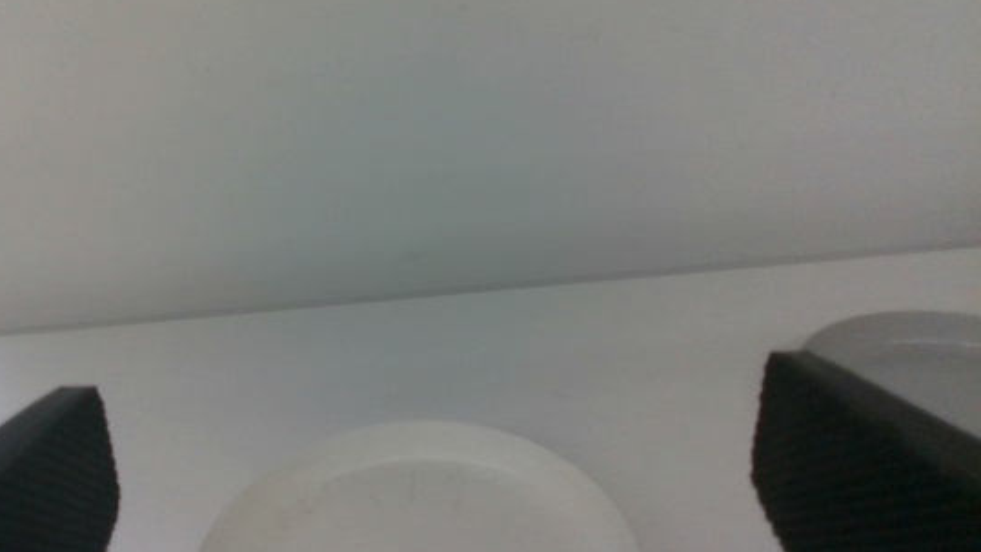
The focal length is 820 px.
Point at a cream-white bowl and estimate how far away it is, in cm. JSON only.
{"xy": [417, 494], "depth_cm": 40.5}
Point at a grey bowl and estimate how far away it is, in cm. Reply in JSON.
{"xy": [909, 339], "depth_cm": 51.2}
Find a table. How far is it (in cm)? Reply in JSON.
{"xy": [361, 365], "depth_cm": 52.9}
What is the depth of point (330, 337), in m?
0.563
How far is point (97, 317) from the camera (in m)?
0.659
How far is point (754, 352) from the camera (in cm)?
51.4
